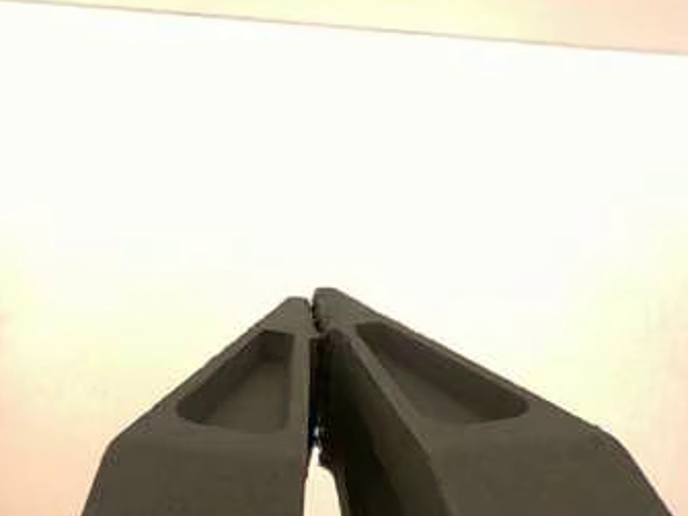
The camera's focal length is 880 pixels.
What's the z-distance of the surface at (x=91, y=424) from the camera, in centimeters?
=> 51.5
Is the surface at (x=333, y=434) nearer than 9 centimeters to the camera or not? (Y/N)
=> N.
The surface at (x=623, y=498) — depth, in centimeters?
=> 7.9
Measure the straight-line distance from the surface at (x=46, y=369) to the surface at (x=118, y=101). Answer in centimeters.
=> 25.3
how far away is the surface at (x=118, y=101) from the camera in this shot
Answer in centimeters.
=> 69.6
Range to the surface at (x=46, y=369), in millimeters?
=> 537
